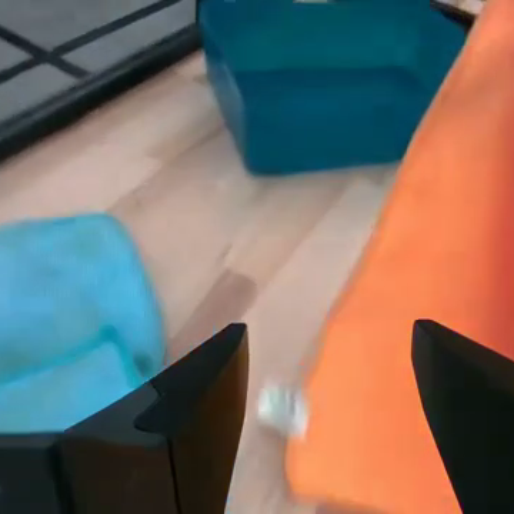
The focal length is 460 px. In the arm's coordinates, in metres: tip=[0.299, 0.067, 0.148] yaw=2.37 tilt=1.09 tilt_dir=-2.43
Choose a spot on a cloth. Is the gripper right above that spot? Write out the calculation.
Cloth: pixel (34, 323)
Spot straight below the gripper: (252, 513)
Error right in the picture ~ -0.119 m
Error up in the picture ~ 0.074 m
Picture right, in the arm's axes = (cos(yaw), sin(yaw)) = (cos(2.37), sin(2.37)) = (-0.717, 0.697)
Picture up, in the arm's axes = (-sin(yaw), cos(yaw)) = (-0.697, -0.717)
Move = error right * picture right + error up * picture up = -0.119 * (-0.717, 0.697) + 0.074 * (-0.697, -0.717) = (0.034, -0.136) m
New position = tip + move = (0.299, 0.067) + (0.034, -0.136) = (0.333, -0.069) m
Distance to move = sqrt(0.034**2 + (-0.136)**2) = 0.140 m
Lined up (within 0.02 m)? 0.140 >= 0.02, so no
